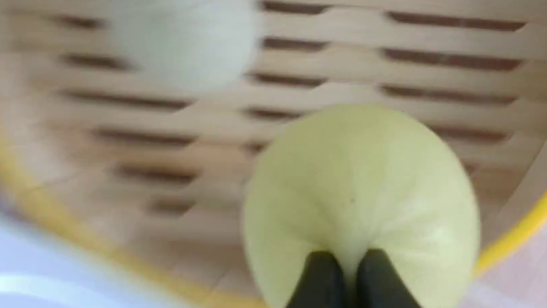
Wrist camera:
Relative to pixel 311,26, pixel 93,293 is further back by 2 inches.
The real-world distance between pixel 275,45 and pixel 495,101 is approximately 3 inches.
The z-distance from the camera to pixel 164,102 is 9 inches.
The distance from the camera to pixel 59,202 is 9 inches.
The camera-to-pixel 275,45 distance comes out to 9 inches.
